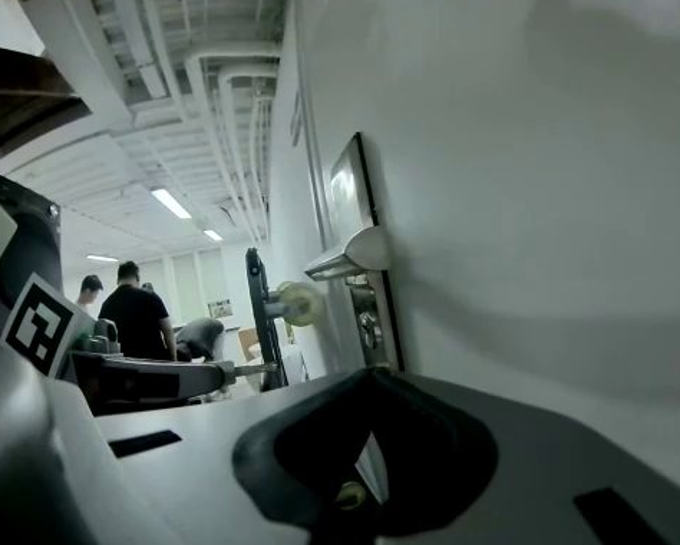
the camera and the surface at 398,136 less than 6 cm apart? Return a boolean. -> false
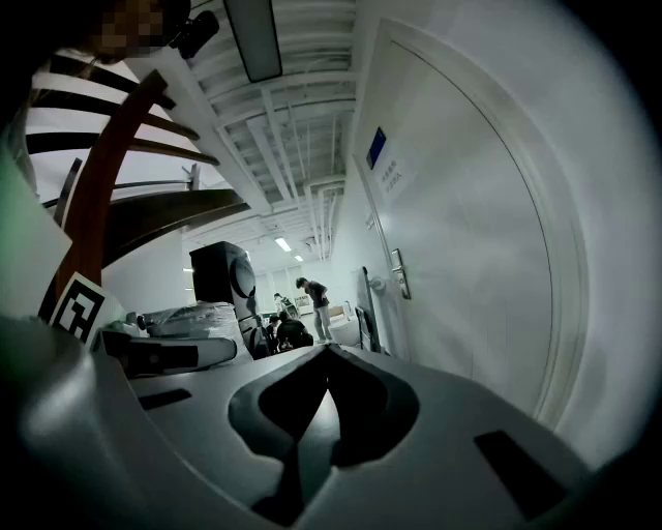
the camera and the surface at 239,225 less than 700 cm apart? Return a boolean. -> true
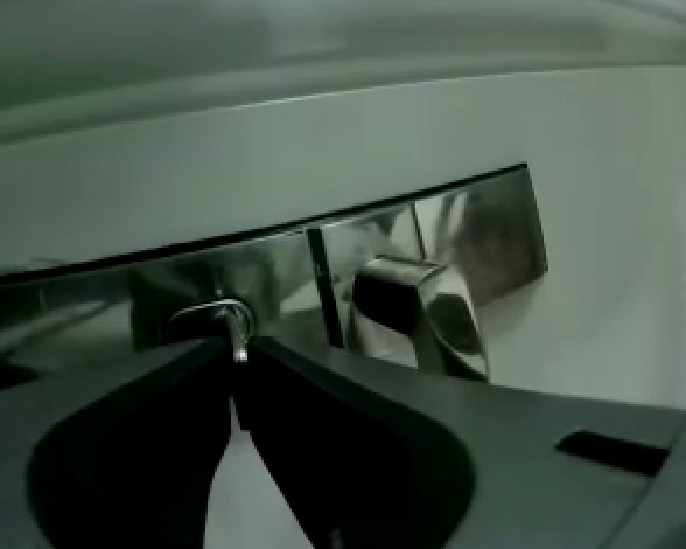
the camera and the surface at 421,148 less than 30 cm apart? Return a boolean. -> true
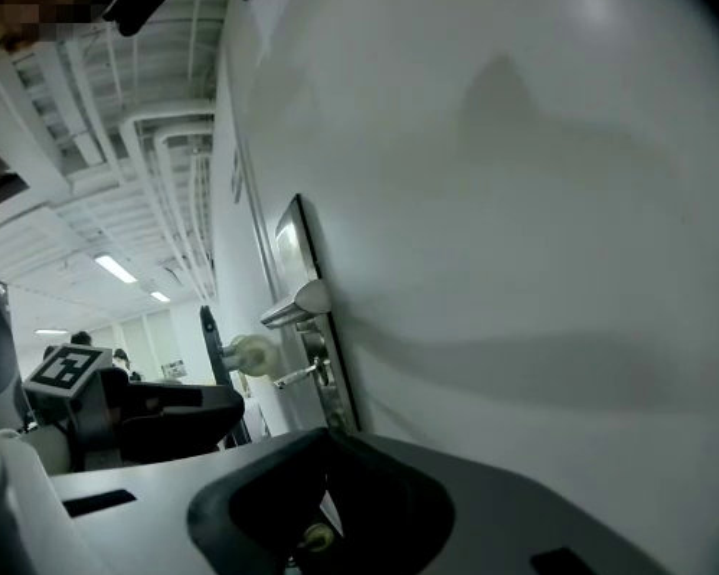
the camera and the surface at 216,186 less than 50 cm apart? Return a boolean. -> false
